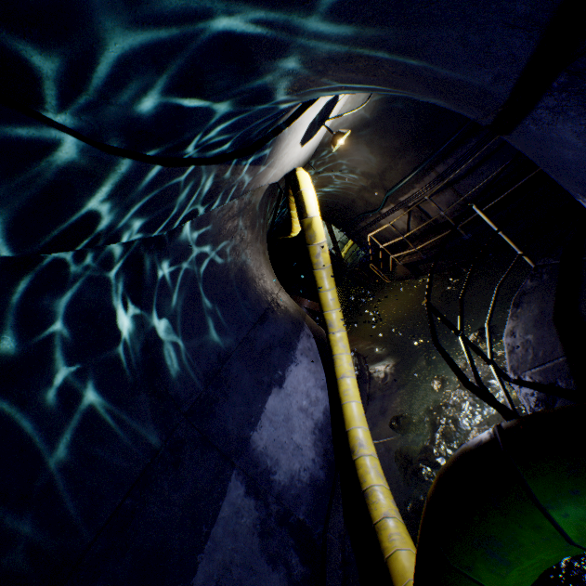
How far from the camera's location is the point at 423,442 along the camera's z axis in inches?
181

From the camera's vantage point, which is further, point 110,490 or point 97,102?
point 110,490

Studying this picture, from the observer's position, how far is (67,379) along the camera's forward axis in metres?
2.52

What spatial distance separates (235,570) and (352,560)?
5.33 ft

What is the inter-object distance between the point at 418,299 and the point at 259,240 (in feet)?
16.5

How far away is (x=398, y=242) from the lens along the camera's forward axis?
36.6ft

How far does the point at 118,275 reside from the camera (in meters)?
2.92

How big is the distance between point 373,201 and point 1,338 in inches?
387

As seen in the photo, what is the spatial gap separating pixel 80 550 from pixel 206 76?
11.2ft

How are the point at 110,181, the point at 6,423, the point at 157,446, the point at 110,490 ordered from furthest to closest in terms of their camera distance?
the point at 157,446 > the point at 110,490 > the point at 6,423 > the point at 110,181

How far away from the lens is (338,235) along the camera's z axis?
2367 centimetres

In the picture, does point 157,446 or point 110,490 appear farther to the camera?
point 157,446

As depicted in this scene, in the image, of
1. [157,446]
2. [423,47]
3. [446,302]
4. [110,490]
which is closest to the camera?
[423,47]

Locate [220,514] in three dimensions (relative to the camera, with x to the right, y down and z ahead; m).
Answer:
(-0.81, 2.47, 3.32)

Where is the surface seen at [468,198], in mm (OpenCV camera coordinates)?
(4366, -2354, 7402)

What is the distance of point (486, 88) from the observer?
1.60 metres

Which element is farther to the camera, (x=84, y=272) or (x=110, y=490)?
(x=110, y=490)

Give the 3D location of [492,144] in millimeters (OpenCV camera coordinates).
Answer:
(4365, -3246, 6506)

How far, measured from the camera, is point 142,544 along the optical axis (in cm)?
262

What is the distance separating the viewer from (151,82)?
4.98ft

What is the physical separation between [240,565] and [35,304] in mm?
3203

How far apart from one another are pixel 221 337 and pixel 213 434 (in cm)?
143

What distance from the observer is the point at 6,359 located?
202cm
